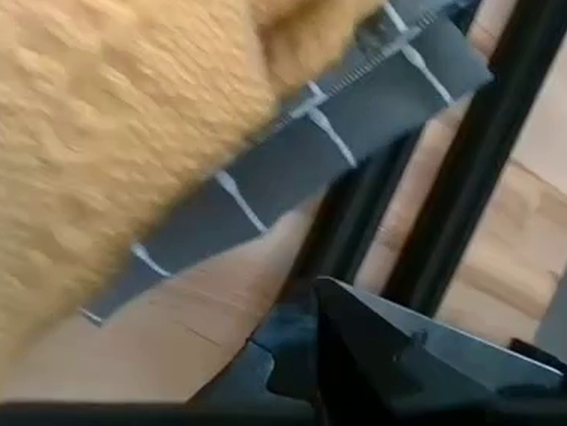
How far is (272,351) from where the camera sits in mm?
70

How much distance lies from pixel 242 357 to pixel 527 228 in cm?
24.6

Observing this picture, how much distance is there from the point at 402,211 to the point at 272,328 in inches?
6.67

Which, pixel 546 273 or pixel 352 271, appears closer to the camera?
pixel 352 271

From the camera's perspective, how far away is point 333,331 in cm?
8.1

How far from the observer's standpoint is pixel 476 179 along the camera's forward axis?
23.7 centimetres

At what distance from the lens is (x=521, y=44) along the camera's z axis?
9.18 inches

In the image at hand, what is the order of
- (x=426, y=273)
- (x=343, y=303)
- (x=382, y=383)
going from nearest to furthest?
(x=382, y=383), (x=343, y=303), (x=426, y=273)

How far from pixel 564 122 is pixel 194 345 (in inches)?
8.81

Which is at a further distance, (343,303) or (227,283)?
(227,283)

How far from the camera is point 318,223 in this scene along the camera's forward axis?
0.219 metres

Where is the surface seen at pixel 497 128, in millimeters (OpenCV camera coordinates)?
(101, -40, 236)

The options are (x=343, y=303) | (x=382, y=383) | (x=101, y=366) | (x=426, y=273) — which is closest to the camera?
(x=382, y=383)

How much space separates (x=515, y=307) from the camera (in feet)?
0.921

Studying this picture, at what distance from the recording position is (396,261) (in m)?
0.240

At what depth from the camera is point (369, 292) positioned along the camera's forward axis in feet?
0.763

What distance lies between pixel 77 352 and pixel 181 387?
0.045 metres

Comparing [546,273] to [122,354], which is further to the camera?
[546,273]

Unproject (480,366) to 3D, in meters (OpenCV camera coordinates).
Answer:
(0.097, 0.076, 0.241)

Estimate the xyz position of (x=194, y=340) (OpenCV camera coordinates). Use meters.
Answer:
(-0.037, 0.053, 0.200)

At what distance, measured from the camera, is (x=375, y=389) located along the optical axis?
6.4cm

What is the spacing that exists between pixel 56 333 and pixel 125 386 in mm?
34

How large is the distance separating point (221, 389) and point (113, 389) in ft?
0.484
